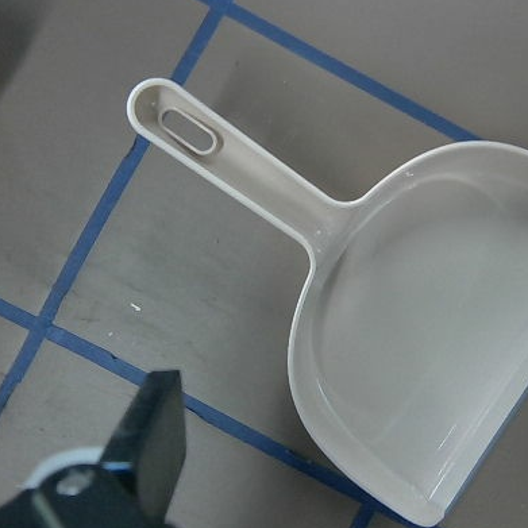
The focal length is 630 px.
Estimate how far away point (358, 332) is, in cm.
40.6
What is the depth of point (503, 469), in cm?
41.0
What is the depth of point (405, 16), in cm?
41.2
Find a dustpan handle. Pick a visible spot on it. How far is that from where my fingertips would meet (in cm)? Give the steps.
Where the fingertips would meet: at (372, 372), depth ≈ 15.9 cm
Dustpan handle: at (232, 161), depth ≈ 34.7 cm
Forward = object depth - fingertip depth = 34.7 - 15.9 = 18.8 cm
Right of the fingertips ≈ -6.3 cm
Down from the fingertips ≈ -7.1 cm
Distance = √(forward² + right² + down²) = √(18.8² + (-6.3)² + (-7.1)²) = 21.1 cm
